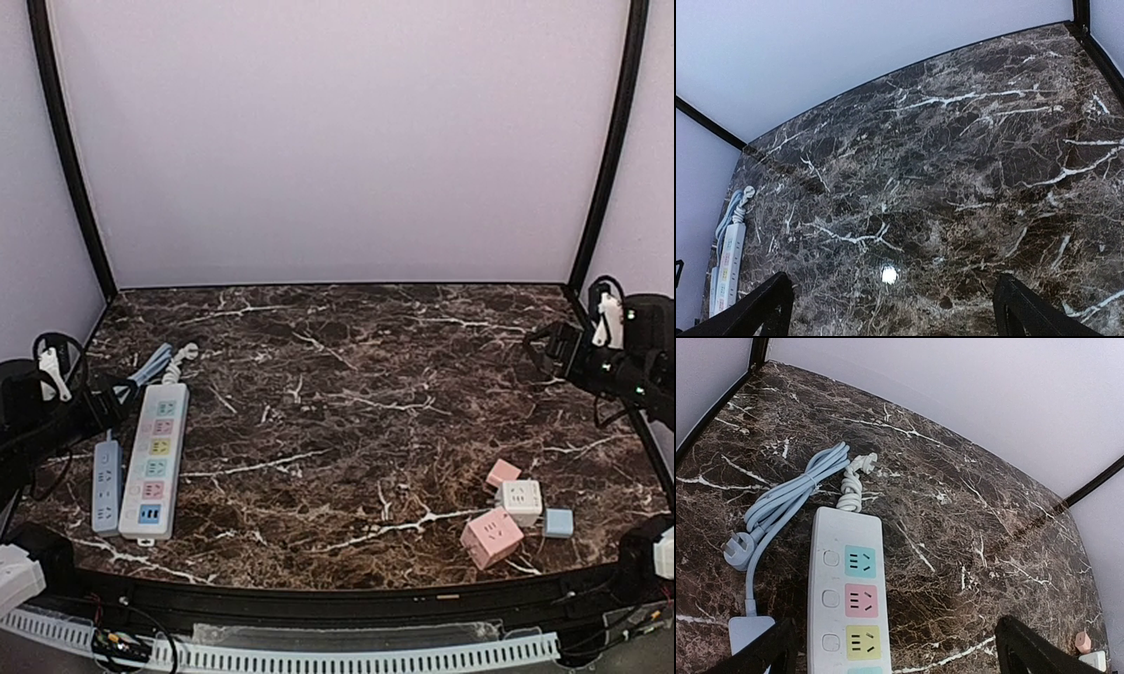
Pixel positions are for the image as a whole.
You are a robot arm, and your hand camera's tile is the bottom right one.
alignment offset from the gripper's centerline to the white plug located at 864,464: 47 millimetres left and 5 millimetres up
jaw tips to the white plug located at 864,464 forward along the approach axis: 271 millimetres
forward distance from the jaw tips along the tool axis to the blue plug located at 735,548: 100 millimetres
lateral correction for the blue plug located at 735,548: Left
